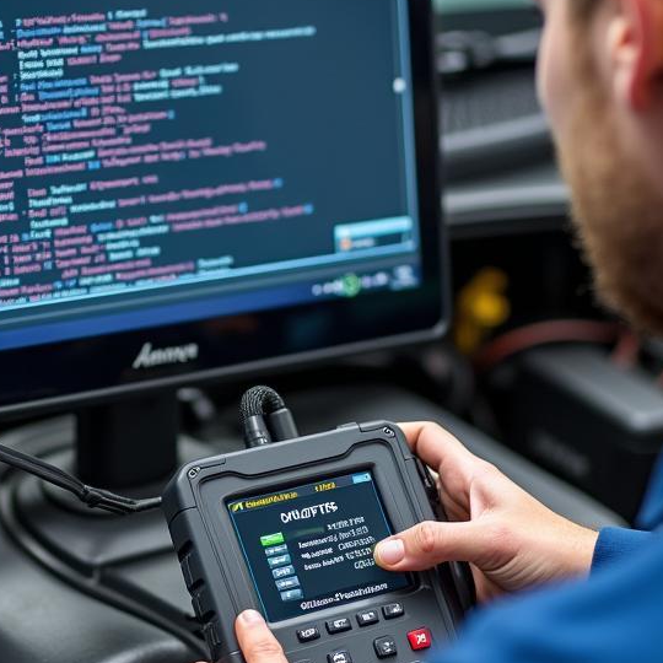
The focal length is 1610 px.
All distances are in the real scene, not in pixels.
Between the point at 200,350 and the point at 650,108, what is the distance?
559 mm

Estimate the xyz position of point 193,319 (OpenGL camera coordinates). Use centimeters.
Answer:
(-10, 1, -119)

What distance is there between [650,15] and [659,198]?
91 millimetres

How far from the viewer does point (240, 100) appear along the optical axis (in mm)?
1180

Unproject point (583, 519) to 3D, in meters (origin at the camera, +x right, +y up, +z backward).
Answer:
(0.20, -0.15, -1.26)

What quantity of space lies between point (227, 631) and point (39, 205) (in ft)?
1.10

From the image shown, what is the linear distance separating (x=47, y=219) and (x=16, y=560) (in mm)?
251

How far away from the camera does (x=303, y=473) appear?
104cm

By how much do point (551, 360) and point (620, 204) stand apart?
895mm

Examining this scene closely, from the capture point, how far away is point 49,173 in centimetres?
111

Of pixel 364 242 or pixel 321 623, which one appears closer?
pixel 321 623

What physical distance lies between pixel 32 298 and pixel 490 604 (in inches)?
14.9

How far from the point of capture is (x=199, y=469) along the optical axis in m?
1.00

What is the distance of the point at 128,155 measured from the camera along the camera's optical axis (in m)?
1.14

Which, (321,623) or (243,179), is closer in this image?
(321,623)

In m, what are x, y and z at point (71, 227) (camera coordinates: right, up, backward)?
(-0.18, 0.07, -1.13)

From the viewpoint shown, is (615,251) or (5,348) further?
(5,348)

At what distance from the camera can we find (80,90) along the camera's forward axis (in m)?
1.11

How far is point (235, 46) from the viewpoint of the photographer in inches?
46.1

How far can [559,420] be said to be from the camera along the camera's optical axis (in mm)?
1589

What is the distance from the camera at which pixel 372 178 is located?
1256 millimetres

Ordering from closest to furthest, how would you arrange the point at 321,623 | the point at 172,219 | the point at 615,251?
the point at 615,251 < the point at 321,623 < the point at 172,219

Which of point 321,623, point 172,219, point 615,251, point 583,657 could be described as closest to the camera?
point 583,657
